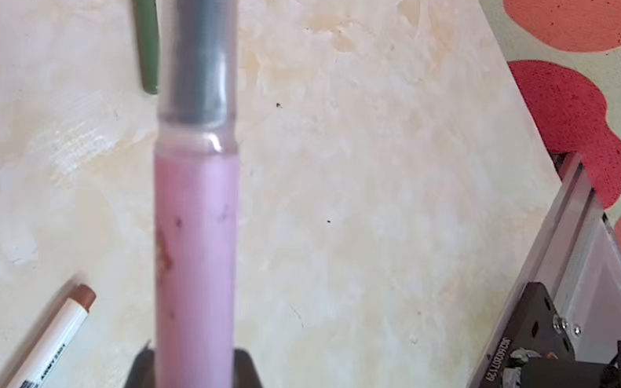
The actual distance between the surface at (x=327, y=381) and the surface at (x=223, y=44) is close to 287 mm.
The scene depth at the surface at (x=104, y=385) is 228 mm.
In camera coordinates, the surface at (x=136, y=255) has a depth of 245 mm.
Seen from the camera, the surface at (x=49, y=349) lies at a depth of 207 mm.
As far as I can tell, the surface at (x=327, y=381) is 329 mm from the camera.
The surface at (x=223, y=44) lies at roughly 65 mm from the camera.
In terms of distance to the camera, between the surface at (x=3, y=64) and the surface at (x=390, y=271) the larger belongs to the surface at (x=390, y=271).
